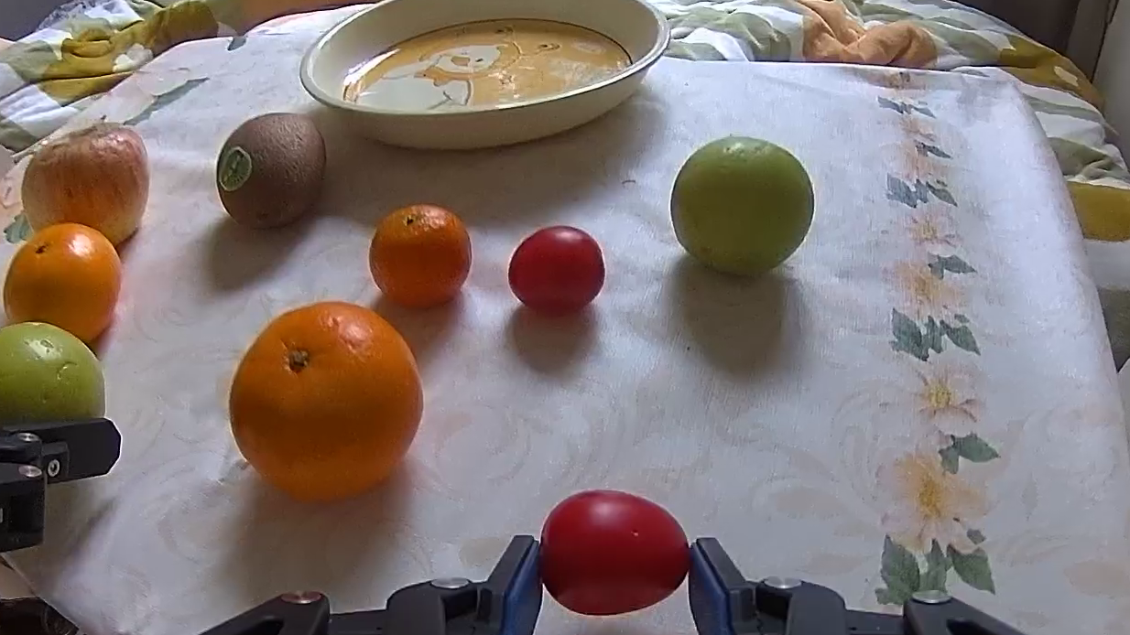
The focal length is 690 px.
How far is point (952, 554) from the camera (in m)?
0.177
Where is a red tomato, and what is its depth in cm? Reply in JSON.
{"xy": [613, 554], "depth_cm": 13.1}
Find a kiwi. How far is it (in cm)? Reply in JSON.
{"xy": [273, 156], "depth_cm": 24.8}
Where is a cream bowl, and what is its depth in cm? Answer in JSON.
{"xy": [609, 12], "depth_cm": 36.6}
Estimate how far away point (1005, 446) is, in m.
0.200
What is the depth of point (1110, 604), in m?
0.156
